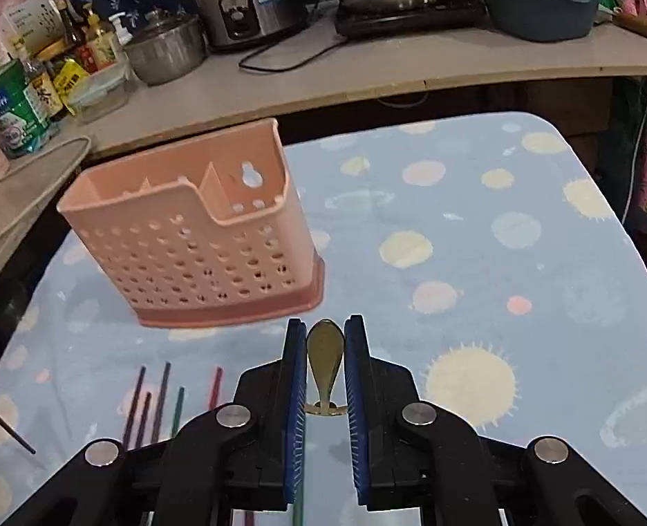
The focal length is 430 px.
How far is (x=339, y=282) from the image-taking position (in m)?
0.37

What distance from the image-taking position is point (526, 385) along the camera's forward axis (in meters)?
0.26

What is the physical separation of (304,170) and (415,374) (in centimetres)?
30.3

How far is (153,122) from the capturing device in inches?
26.51

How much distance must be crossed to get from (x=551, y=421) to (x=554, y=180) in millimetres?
257

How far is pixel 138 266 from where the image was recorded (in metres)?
0.33

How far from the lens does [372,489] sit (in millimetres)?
63

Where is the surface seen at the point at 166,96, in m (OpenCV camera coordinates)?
(-0.308, -0.320, 0.752)

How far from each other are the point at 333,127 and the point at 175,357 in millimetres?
436

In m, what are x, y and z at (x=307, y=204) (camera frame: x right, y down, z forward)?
(-0.017, -0.062, 0.458)

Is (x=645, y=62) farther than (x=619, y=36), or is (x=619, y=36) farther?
(x=619, y=36)

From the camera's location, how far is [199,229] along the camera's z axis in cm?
29.4

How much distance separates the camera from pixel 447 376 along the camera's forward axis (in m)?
0.28

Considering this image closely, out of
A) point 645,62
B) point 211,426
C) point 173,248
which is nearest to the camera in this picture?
point 211,426

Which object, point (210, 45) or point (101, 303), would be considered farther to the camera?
point (210, 45)

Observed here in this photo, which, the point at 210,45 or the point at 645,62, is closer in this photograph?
the point at 645,62

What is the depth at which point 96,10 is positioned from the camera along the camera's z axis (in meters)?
1.01

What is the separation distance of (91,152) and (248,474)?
0.75 m

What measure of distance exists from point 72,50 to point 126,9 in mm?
296

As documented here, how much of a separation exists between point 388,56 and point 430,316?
0.49 meters

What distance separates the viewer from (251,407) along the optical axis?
82 mm

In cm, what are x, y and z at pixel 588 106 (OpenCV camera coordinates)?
(49.4, -28.0, 64.6)

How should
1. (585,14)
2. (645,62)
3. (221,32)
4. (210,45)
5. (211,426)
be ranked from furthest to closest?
1. (210,45)
2. (221,32)
3. (585,14)
4. (645,62)
5. (211,426)
